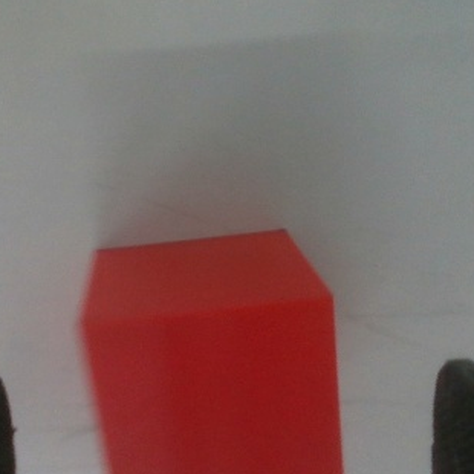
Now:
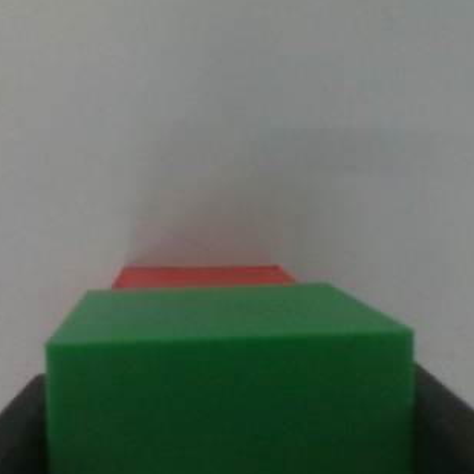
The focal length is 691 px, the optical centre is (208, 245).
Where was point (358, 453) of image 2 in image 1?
moved
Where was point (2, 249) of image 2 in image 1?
out of view
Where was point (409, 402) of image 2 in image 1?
on the gripper
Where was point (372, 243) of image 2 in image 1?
[400, 188]
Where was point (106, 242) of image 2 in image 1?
[70, 222]
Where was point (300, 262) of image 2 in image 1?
[313, 219]
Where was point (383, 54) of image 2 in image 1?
out of view
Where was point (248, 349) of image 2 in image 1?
moved
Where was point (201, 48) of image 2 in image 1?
out of view
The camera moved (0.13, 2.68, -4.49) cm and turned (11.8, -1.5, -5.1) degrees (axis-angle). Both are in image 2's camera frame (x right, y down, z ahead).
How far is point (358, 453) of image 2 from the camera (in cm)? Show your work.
Match in image 1: it moved, so can't triangulate
Depth by eye ≈ 9.7 cm
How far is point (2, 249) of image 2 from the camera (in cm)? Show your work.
Match in image 1: out of view, so can't triangulate
Depth by eye ≈ 20.8 cm
